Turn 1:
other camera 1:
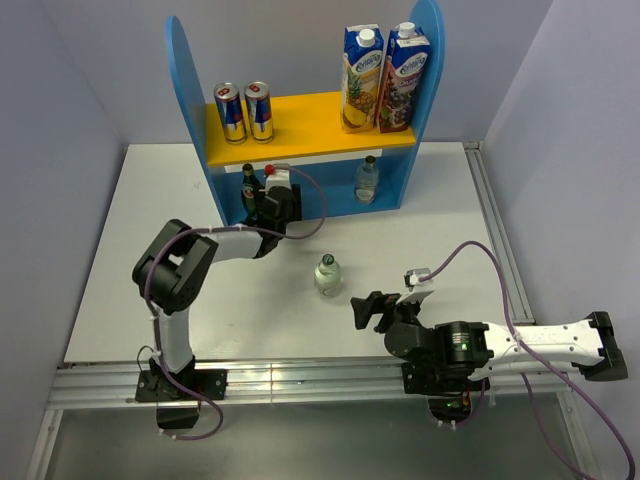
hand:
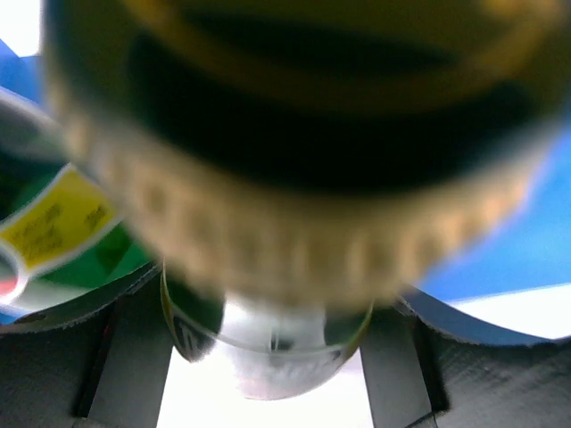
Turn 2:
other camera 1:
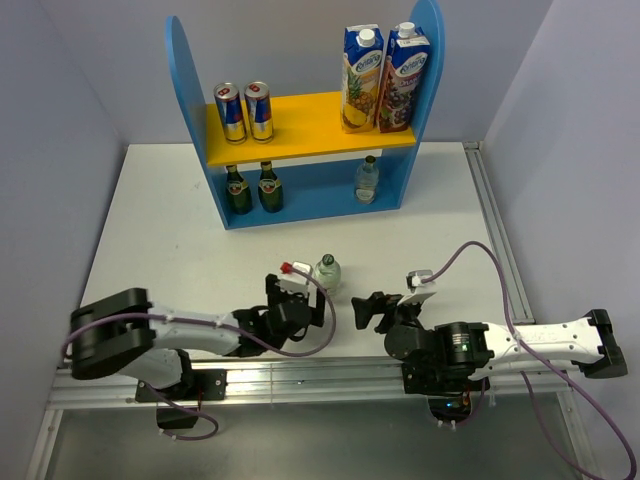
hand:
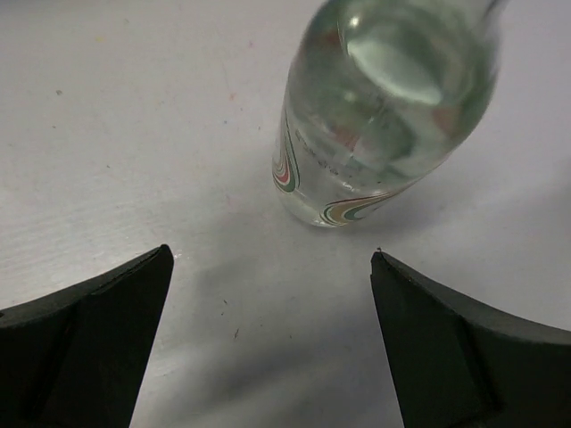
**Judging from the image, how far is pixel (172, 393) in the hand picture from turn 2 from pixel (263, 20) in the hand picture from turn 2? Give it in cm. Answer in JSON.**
{"estimate_cm": 23.8}

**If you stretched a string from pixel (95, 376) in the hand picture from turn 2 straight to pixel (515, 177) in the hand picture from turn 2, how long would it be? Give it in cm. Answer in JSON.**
{"estimate_cm": 25.7}

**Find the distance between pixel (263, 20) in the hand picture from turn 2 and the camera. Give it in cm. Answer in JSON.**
{"estimate_cm": 23.8}

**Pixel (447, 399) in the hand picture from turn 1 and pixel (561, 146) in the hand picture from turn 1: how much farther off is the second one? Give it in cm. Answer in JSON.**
{"estimate_cm": 16.2}

